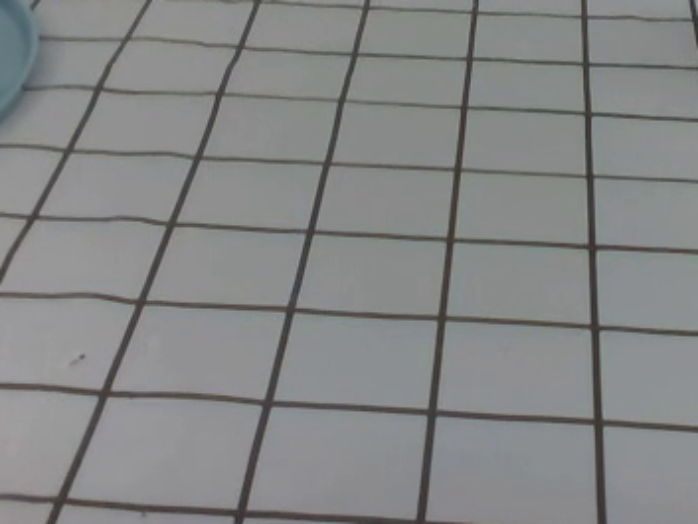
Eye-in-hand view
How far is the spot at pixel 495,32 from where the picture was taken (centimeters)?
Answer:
45.7 centimeters
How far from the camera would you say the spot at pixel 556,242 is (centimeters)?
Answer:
36.7 centimeters
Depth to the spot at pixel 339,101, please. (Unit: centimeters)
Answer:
42.4 centimeters
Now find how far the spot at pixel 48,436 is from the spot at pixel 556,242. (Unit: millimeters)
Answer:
159 millimeters
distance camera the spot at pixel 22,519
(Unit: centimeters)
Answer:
29.6 centimeters
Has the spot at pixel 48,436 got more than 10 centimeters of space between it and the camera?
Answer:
Yes
